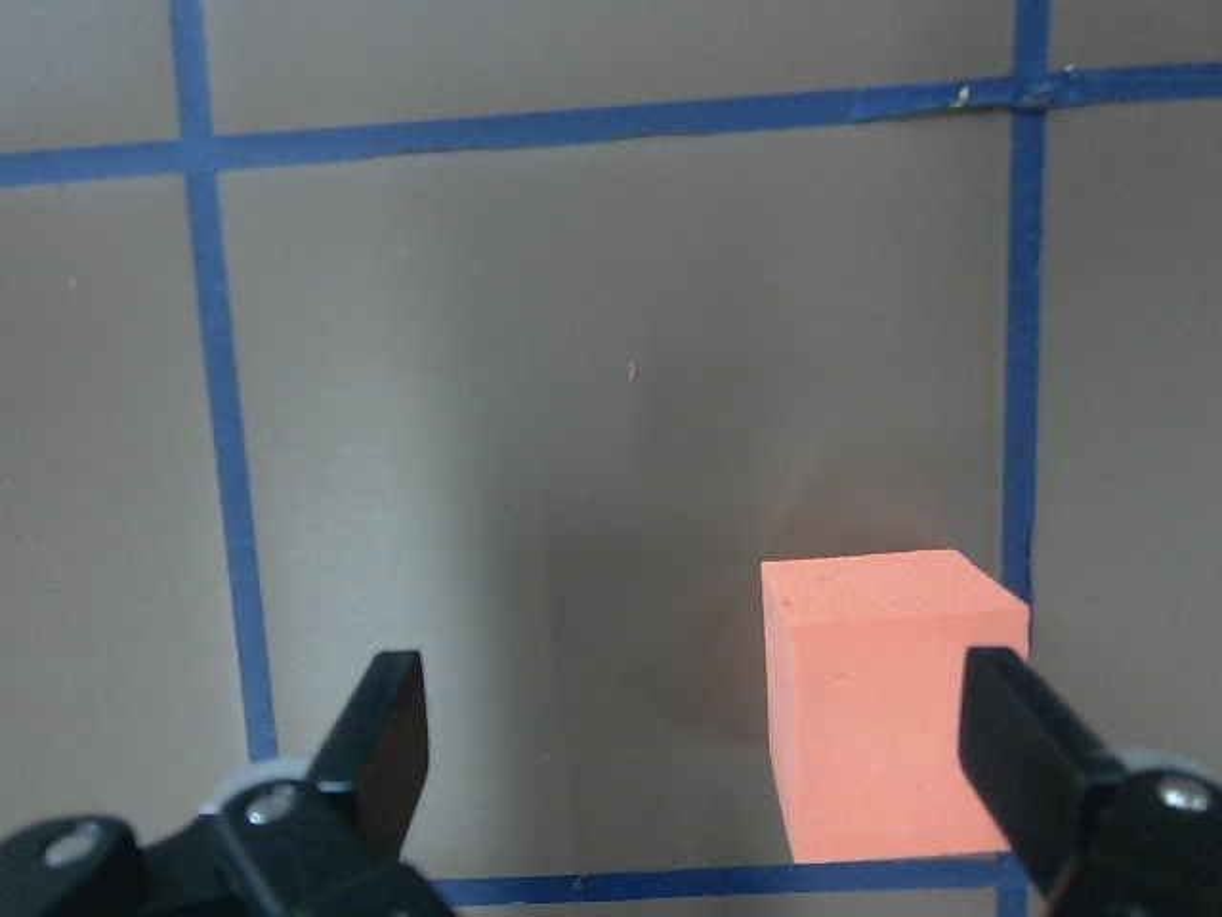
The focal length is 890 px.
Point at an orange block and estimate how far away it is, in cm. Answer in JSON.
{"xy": [871, 631], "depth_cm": 21.7}
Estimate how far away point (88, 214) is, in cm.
27.0
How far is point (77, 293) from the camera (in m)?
0.27
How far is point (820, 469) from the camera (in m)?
0.27
